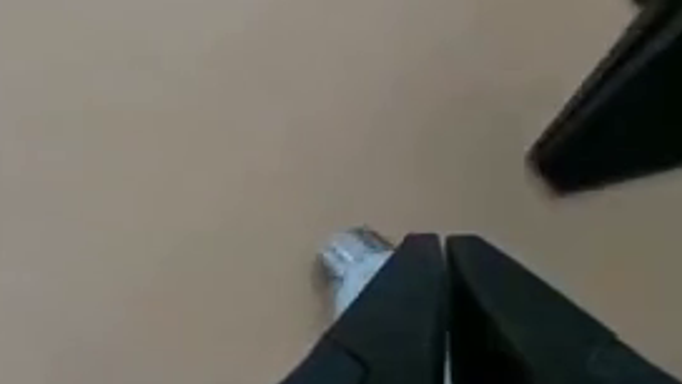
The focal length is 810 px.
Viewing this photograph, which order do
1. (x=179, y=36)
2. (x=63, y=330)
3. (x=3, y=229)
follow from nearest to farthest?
(x=63, y=330) → (x=3, y=229) → (x=179, y=36)

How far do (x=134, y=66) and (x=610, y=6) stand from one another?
0.710 ft

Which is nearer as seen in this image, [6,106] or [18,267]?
[18,267]

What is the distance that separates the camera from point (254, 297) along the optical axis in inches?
9.22

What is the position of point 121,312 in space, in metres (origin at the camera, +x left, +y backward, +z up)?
(0.060, -0.228, -0.032)

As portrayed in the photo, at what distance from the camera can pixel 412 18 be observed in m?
0.348

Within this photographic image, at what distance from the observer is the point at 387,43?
1.088ft

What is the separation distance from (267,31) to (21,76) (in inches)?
3.77

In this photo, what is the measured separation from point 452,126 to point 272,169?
0.230 feet

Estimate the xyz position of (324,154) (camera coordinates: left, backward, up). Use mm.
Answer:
(5, -280, 13)

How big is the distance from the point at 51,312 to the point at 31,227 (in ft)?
0.109

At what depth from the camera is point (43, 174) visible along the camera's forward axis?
0.263 metres

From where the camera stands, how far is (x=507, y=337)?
7.6 centimetres

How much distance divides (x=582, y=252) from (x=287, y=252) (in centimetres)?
9.3

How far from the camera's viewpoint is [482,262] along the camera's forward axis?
0.096 m

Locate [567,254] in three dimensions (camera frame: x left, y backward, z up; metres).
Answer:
(-0.072, -0.256, -0.019)

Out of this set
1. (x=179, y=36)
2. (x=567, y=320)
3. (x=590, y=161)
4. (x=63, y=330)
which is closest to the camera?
(x=567, y=320)

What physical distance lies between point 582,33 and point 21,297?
9.83 inches

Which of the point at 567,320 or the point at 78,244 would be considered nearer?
the point at 567,320

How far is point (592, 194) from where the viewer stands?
10.90 inches

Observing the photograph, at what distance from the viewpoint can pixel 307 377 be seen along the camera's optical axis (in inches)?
2.67

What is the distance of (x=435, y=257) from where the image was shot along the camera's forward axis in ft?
0.317

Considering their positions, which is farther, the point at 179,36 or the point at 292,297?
the point at 179,36
